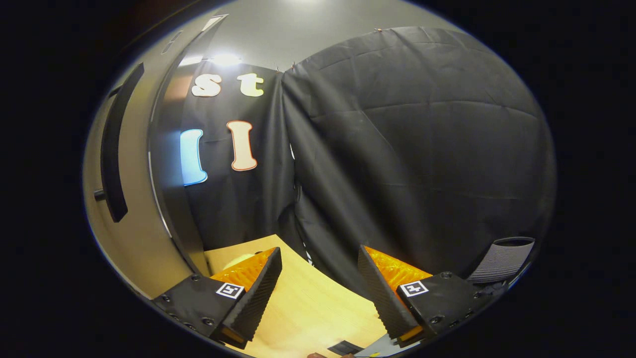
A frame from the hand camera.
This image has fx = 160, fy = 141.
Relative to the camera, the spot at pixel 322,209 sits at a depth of 87.3 cm.
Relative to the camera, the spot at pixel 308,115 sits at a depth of 81.0 cm.
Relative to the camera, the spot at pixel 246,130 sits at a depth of 74.3 cm.
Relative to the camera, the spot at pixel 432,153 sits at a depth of 44.7 cm.
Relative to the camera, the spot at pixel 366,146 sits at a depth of 62.0 cm.
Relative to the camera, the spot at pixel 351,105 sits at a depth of 62.6 cm.
